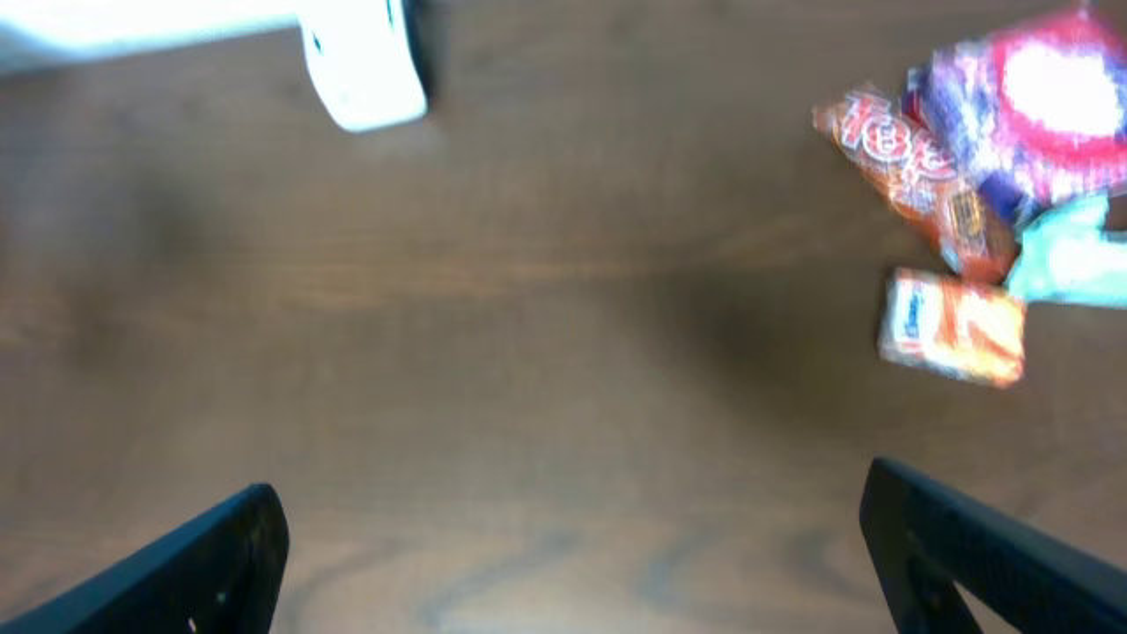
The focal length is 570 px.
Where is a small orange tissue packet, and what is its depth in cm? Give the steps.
Location: (953, 331)
Endpoints: (946, 374), (965, 283)
Apparent size = √((965 - 946)² + (374 - 283)²) = 93 px
Actual size ≈ 5.8 cm
Depth = focal length · actual size / apparent size = 570 · 5.8 / 93 = 35.5 cm
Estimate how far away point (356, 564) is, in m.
0.376
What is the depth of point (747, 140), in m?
0.460
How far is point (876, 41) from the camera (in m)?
0.479
